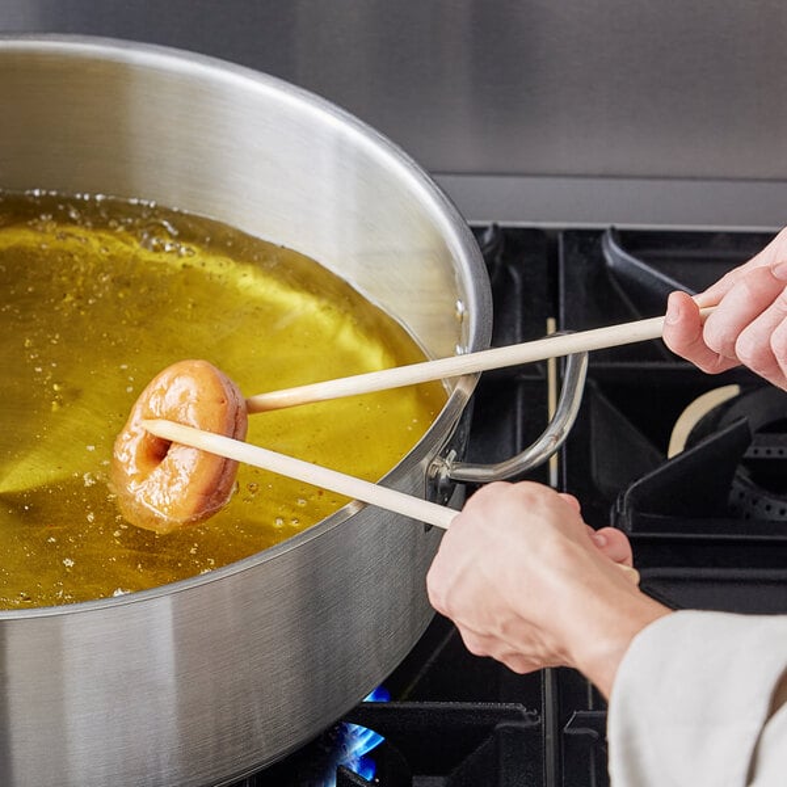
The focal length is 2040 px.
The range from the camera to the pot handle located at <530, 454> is 94.1 cm.
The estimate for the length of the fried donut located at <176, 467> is 8.7 cm.
